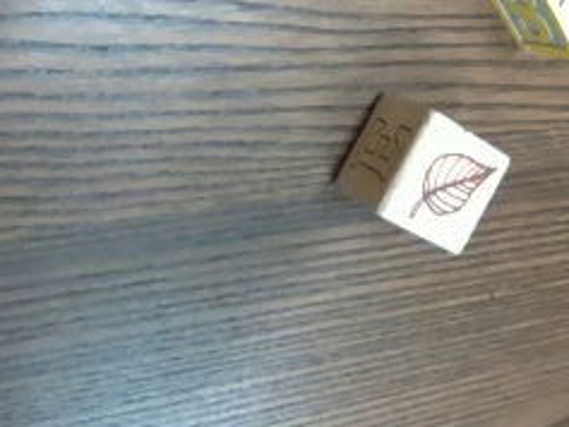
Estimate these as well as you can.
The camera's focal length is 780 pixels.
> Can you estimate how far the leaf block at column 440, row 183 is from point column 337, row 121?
0.037m
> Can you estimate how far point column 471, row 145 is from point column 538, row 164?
0.056m
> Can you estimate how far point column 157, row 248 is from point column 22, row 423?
0.056m
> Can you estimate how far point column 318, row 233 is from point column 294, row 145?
0.027m
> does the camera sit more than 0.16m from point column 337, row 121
Yes
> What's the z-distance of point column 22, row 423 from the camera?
0.216m
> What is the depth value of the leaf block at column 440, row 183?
0.199m
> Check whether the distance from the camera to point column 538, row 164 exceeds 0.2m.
Yes
